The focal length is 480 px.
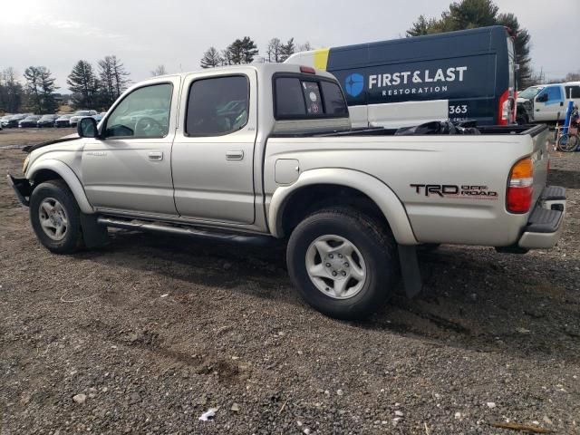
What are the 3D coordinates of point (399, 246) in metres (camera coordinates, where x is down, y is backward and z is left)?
(0.21, -3.43, -0.78)

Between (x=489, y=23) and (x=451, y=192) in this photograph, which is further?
(x=489, y=23)

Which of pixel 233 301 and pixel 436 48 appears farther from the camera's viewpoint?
pixel 436 48

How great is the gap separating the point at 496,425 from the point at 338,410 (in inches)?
31.6

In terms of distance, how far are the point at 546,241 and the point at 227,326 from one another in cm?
226

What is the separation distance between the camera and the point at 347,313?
3555 mm

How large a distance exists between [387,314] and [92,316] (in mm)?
2341

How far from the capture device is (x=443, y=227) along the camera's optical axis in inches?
125

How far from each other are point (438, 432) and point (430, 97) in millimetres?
7709

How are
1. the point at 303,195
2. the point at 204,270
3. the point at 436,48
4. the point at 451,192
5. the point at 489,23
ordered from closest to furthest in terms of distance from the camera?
the point at 451,192 < the point at 303,195 < the point at 204,270 < the point at 436,48 < the point at 489,23

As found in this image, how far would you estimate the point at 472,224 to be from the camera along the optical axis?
10.1ft

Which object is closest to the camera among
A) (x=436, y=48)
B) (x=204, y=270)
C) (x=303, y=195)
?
(x=303, y=195)

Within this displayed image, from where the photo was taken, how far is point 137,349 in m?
3.32

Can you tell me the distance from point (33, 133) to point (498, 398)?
40.9 m

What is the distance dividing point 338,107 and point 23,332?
357 centimetres

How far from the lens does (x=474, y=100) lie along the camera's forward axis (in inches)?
343

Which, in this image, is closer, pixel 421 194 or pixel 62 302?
pixel 421 194

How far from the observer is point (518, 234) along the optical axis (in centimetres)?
304

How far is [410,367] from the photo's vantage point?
300cm

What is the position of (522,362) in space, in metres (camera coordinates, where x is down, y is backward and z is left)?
(0.91, -3.03, -1.46)

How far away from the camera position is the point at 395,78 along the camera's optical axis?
9.30m

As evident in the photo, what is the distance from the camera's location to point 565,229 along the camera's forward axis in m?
5.89

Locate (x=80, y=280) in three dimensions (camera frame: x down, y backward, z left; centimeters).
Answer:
(61, -466, 203)
